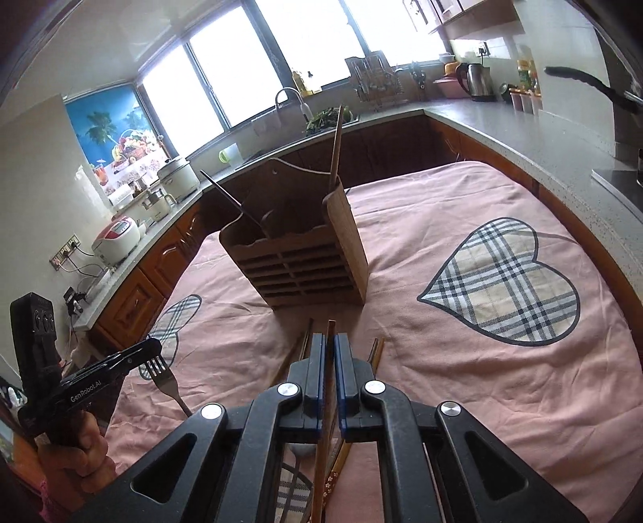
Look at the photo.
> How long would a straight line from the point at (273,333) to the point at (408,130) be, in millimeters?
1198
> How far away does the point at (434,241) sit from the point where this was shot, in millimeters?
329
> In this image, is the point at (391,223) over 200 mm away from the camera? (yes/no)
yes
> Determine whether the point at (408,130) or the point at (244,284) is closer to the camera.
point at (244,284)
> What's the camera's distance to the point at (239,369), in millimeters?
288
